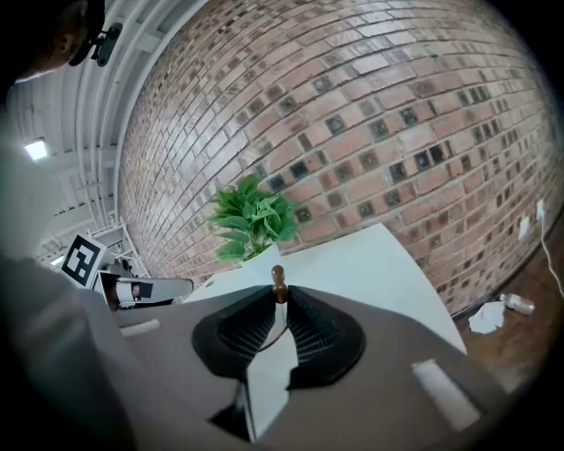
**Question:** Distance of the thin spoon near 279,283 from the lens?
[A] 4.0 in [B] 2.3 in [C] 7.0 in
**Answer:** [A] 4.0 in

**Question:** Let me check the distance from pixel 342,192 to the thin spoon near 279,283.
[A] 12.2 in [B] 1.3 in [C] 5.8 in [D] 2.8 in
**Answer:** [A] 12.2 in

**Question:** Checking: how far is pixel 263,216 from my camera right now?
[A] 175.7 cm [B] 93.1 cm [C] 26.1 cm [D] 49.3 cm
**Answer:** [C] 26.1 cm

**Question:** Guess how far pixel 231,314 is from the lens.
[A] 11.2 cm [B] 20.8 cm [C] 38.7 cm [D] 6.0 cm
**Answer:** [D] 6.0 cm

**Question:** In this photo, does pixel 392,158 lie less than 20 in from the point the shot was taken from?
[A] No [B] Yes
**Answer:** [B] Yes

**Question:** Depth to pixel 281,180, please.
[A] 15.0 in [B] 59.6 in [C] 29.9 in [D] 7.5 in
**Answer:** [A] 15.0 in

